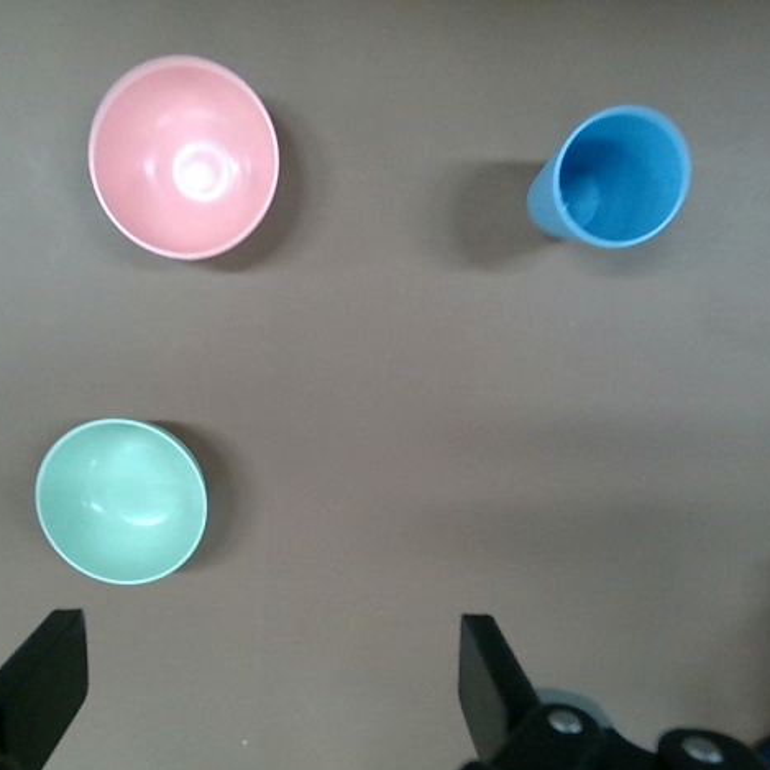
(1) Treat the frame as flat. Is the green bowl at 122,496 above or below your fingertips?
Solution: above
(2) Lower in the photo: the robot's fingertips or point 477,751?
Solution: point 477,751
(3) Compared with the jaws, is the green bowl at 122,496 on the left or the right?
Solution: left
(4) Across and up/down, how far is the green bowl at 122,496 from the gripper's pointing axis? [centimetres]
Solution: 15.8 left; 7.1 down
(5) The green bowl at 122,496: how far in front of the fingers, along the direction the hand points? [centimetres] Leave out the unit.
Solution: 38.1
